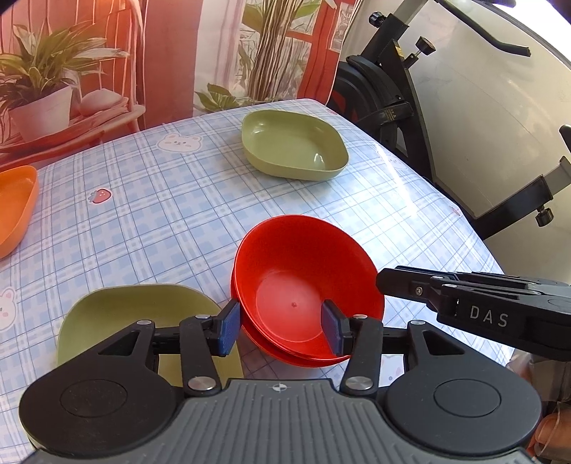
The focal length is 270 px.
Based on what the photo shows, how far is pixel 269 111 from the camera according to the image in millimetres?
355

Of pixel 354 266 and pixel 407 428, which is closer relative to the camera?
pixel 407 428

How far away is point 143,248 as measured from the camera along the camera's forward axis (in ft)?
0.736

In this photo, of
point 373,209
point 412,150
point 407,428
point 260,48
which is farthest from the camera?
point 412,150

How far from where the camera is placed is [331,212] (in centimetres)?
29.9

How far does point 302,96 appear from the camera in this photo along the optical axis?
24.76 inches

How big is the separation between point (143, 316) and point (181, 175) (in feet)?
0.560

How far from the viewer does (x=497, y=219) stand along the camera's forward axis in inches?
19.53

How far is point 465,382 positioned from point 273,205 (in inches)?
10.01

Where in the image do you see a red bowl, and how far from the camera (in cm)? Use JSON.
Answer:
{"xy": [306, 271], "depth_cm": 20.6}

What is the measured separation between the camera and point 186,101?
484mm

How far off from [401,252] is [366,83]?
0.587 meters

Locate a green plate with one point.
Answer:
[139, 314]

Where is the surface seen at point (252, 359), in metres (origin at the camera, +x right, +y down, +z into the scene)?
(-0.020, 0.088, 0.181)

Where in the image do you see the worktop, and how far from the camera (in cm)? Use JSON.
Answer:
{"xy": [171, 213], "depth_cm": 25.3}

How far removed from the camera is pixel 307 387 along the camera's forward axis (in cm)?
5.8

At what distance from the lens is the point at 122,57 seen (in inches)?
12.60

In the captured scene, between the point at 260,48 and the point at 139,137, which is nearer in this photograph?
the point at 139,137

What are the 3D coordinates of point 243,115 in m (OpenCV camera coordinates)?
(-0.061, -0.199, 0.397)

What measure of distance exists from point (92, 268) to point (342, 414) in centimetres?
23.9
